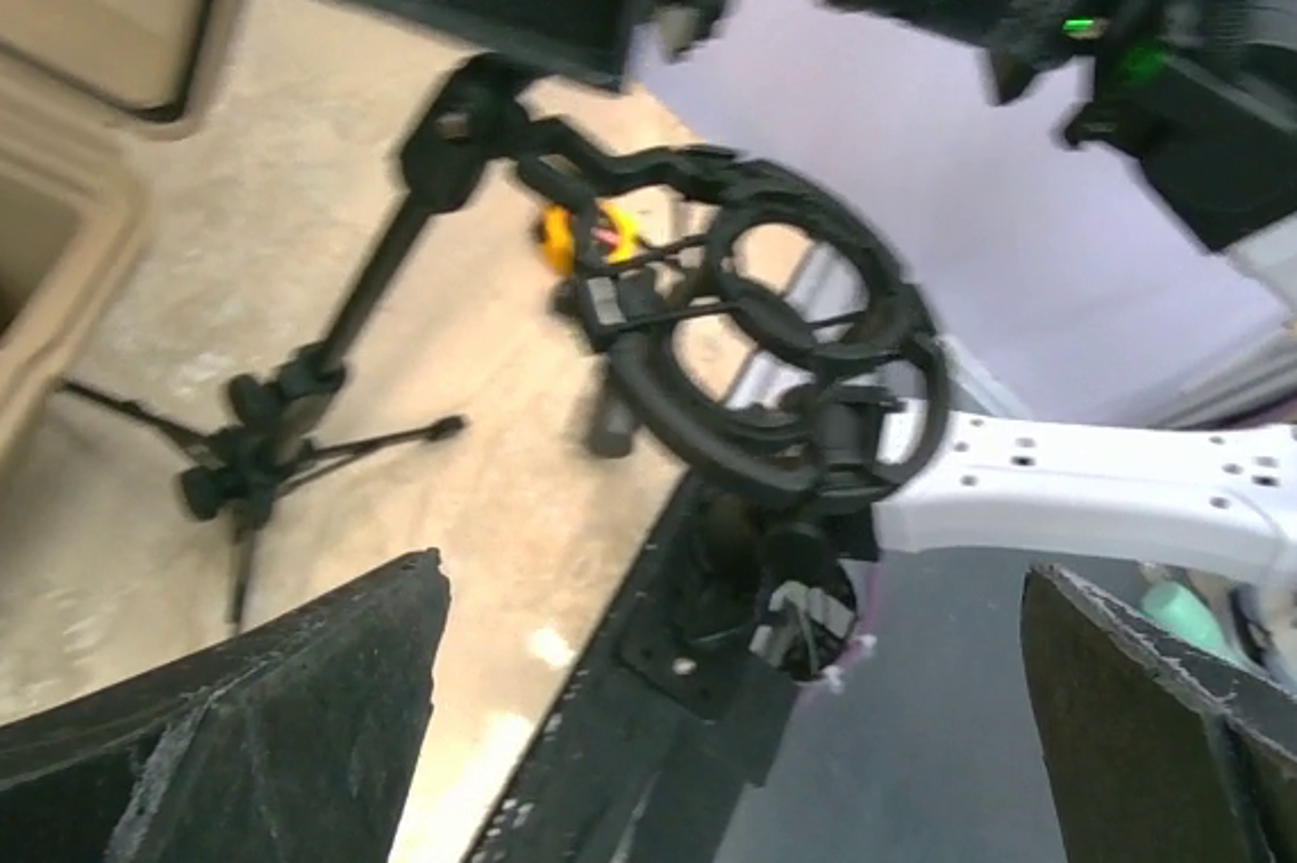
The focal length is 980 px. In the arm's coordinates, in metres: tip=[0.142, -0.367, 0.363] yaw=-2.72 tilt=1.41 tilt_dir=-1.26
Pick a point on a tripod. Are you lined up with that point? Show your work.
Tripod: at (239, 478)
Going straight down, the gripper lands at: (282, 836)
Offset right in the picture ≈ -0.057 m
Offset up in the picture ≈ 0.119 m
Picture right, in the arm's axes = (cos(yaw), sin(yaw)) = (cos(-2.72), sin(-2.72)) = (-0.912, -0.409)
Picture up, in the arm's axes = (-sin(yaw), cos(yaw)) = (0.409, -0.912)
Move = offset right · picture right + offset up · picture up = -0.057 · (-0.912, -0.409) + 0.119 · (0.409, -0.912) = (0.101, -0.085) m
New position = tip + move = (0.142, -0.367) + (0.101, -0.085) = (0.243, -0.452) m
Length of the move = √(0.101² + (-0.085)²) = 0.132 m
Lined up (within 0.02 m)? 0.132 ≥ 0.02, so no
